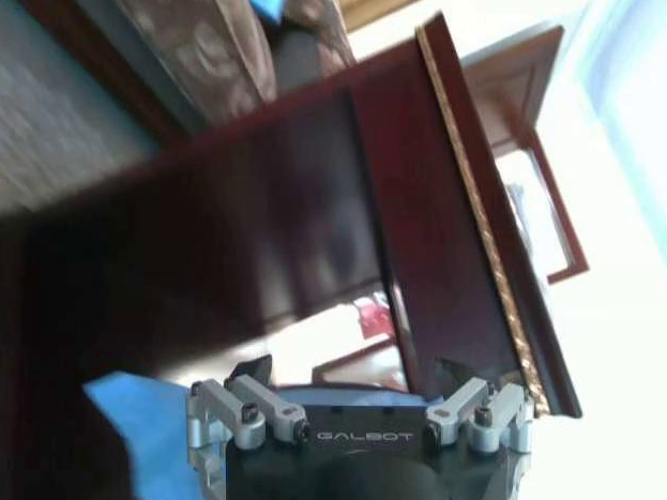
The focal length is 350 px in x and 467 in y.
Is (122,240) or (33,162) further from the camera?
(33,162)

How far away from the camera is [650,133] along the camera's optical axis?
2.298 meters

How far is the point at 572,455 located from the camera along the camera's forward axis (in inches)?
93.72

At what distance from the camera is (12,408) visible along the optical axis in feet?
1.703

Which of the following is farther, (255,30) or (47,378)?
(255,30)

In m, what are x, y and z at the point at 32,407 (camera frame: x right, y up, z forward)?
(-0.462, -0.181, 0.535)

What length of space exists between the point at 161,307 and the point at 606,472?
293.4cm

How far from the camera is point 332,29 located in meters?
1.255

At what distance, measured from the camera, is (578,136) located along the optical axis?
2794 millimetres

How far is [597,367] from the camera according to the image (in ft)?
7.989

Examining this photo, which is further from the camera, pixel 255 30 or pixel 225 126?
pixel 255 30

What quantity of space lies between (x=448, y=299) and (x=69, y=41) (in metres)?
0.882

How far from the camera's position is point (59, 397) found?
1.744 feet

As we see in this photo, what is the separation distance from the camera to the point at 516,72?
240.9 cm

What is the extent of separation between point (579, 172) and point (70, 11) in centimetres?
321.4

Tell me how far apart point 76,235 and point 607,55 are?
323.5 cm

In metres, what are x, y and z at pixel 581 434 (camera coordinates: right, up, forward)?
(1.729, -0.962, 2.387)
